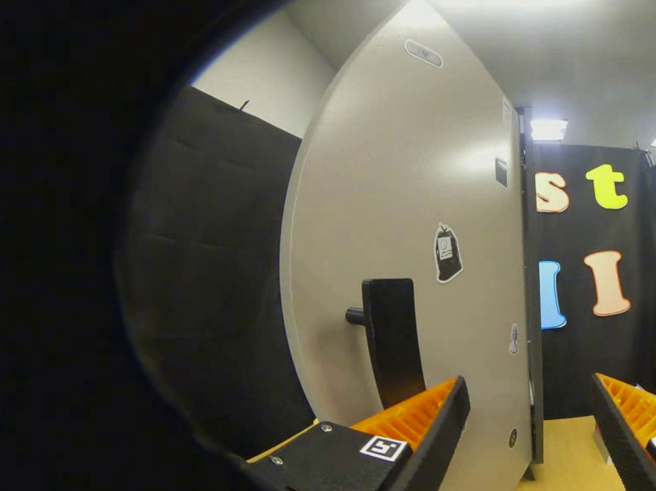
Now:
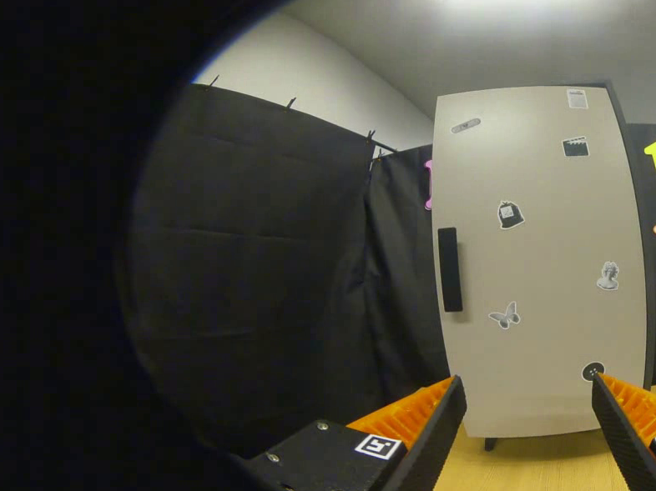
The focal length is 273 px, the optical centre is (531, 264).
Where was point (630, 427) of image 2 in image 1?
on the gripper
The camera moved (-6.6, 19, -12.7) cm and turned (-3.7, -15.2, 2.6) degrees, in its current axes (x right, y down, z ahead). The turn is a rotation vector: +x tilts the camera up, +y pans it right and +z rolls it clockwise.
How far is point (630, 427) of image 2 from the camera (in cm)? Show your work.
Same point in image 1: it moves with the camera, so can't triangulate
Depth by eye ≈ 8.7 cm
